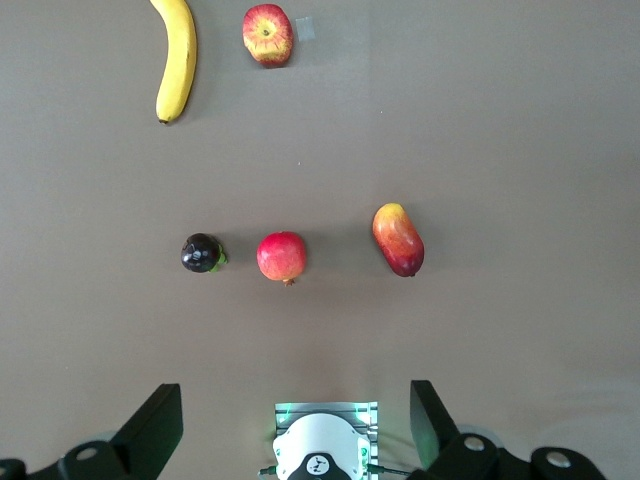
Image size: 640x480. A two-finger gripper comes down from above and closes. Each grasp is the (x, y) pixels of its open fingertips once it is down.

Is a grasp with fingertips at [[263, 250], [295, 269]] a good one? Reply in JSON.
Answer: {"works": false, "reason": "too_narrow"}

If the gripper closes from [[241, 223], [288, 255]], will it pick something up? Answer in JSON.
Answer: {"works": false, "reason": "finger_hits_object"}

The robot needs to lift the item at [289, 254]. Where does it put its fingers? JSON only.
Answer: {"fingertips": [[255, 245], [308, 265]]}

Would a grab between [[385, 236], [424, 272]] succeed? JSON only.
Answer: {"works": false, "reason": "finger_hits_object"}

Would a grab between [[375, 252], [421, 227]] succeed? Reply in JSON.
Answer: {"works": true}

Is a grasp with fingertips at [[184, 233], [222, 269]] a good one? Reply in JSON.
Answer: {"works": true}

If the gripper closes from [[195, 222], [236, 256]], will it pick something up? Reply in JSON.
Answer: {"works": false, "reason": "slips"}

